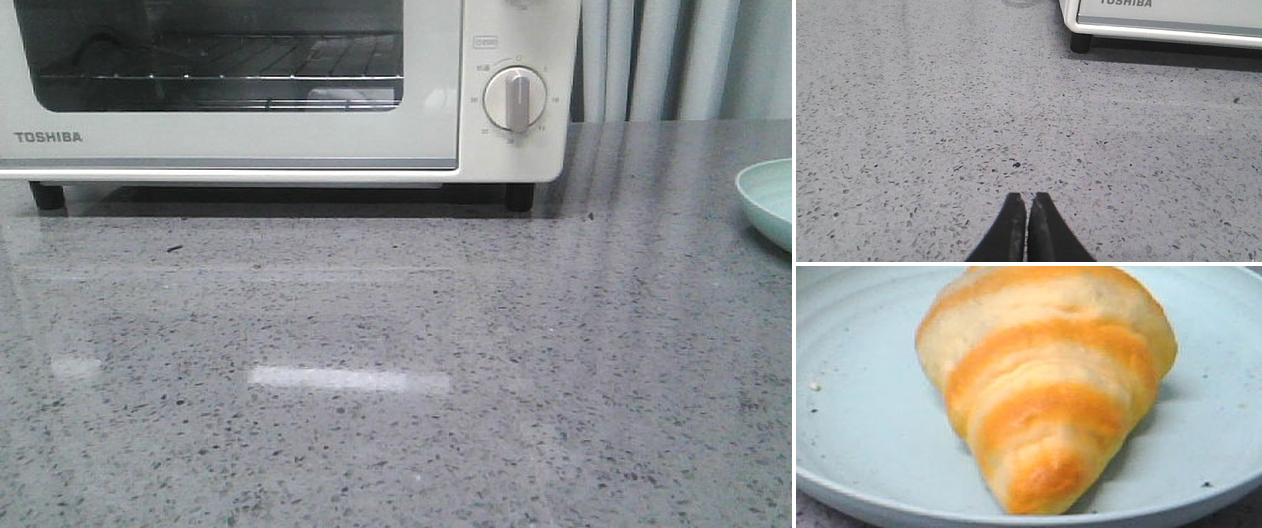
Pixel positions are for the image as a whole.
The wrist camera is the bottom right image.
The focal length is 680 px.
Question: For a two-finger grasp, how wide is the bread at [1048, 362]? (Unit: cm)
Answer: 7.4

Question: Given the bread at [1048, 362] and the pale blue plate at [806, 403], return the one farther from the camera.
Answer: pale blue plate

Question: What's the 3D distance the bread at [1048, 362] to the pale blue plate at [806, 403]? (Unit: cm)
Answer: 9.2

